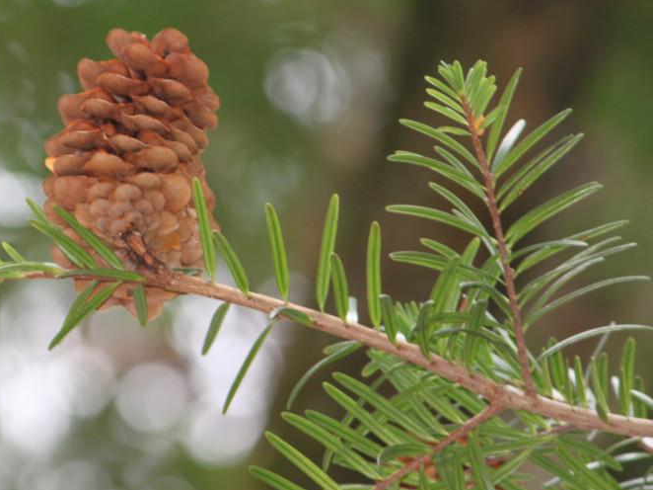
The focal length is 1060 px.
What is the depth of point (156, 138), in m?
0.240
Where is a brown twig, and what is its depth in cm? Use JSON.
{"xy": [500, 249], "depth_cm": 22.6}
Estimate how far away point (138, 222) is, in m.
0.233
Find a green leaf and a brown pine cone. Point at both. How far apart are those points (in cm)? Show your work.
Green leaf: at (573, 294), depth ≈ 23.2 cm
Brown pine cone: at (134, 157), depth ≈ 23.8 cm
Offset across the image ≈ 10.1 cm
Depth offset = 23.8 − 23.2 = 0.6 cm
Total distance = √(offset across the image² + depth offset²) = √(10.1² + 0.6²) = 10.1 cm
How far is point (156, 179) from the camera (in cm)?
23.4
